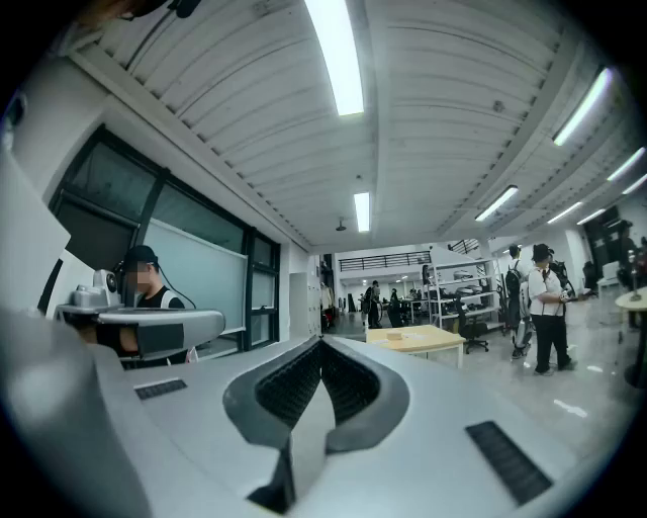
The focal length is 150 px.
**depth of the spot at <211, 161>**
approx. 1.28 m

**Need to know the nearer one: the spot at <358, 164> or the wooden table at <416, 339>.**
the wooden table at <416, 339>

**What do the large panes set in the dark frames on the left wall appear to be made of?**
The panes appear to be made of glass.

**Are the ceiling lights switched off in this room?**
No, the ceiling lights are switched on.

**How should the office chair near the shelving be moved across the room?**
It should be rolled slowly across the floor, taking care to avoid the people standing nearby.

